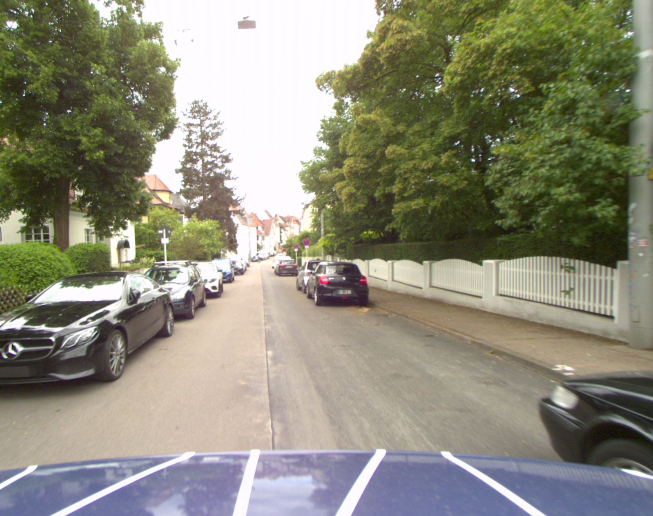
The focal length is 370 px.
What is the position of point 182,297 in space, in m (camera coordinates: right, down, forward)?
(-3.79, 1.04, 9.08)

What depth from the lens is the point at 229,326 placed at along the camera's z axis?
9117 mm

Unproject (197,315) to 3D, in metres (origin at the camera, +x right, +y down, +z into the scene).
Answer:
(-4.15, 1.80, 11.12)

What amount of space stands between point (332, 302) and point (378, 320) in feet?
13.2

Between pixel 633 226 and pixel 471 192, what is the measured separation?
3.89m

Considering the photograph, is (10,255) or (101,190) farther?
(101,190)

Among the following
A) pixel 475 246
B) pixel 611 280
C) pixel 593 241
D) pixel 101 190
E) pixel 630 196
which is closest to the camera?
pixel 630 196

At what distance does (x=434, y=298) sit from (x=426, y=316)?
280 centimetres

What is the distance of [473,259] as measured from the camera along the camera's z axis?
38.4 ft

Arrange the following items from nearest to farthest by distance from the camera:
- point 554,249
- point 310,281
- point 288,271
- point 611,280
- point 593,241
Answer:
point 611,280 → point 593,241 → point 554,249 → point 310,281 → point 288,271

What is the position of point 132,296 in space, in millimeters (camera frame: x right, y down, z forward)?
(-3625, 716, 6307)

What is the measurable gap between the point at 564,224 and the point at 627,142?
1.37 m

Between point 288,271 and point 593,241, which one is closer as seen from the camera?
point 593,241

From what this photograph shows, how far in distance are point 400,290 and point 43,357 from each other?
13.8 meters

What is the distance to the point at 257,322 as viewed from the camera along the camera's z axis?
958 centimetres

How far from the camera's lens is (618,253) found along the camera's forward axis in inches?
287

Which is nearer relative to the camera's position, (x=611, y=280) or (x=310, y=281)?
(x=611, y=280)

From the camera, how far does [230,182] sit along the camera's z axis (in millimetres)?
50621

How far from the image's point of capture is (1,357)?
11.5 feet

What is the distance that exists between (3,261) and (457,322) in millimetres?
12093

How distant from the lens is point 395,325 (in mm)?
9797

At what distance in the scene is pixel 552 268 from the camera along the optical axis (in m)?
8.45

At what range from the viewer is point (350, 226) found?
73.9 ft
